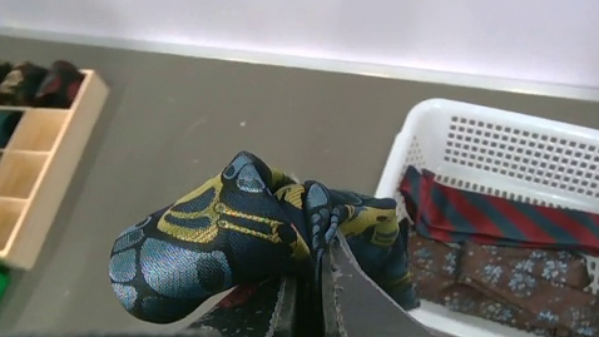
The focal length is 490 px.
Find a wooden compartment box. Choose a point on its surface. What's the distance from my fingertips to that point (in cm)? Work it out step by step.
Where the fingertips would meet: at (313, 237), depth: about 14.9 cm
Wooden compartment box: at (13, 217), depth: about 68.3 cm
Forward = object depth - fingertip depth = 68.3 - 14.9 = 53.4 cm
Right of the fingertips: about -43.5 cm
Down from the fingertips: about 4.5 cm
Total distance = sqrt(forward^2 + right^2 + down^2) = sqrt(53.4^2 + (-43.5)^2 + 4.5^2) = 69.0 cm
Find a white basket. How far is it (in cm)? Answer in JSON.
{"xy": [510, 154], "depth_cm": 60.6}
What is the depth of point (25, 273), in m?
0.669
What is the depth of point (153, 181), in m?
0.719
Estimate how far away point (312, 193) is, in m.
0.130
